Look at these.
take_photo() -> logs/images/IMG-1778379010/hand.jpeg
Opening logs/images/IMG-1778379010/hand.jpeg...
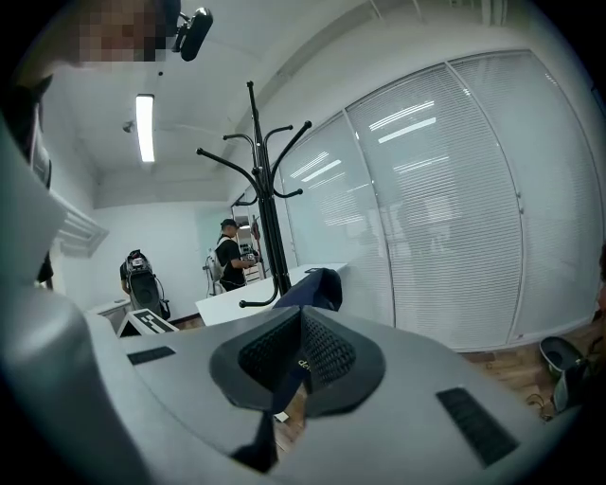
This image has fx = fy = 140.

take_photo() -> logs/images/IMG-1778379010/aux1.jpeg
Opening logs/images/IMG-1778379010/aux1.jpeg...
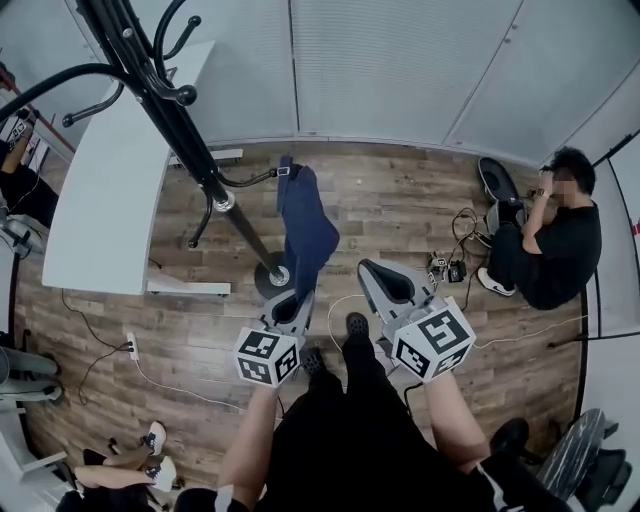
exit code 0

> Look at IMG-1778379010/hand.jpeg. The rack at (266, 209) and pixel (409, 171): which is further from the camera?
pixel (409, 171)
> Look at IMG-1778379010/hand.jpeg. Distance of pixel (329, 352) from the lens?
6.9 cm
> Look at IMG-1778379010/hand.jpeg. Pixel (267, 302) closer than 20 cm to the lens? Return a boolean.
false
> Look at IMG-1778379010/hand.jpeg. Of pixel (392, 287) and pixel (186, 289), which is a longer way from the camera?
pixel (186, 289)
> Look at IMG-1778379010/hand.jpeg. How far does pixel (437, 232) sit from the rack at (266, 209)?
114.5 cm
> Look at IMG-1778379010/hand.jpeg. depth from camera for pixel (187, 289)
252.5 cm
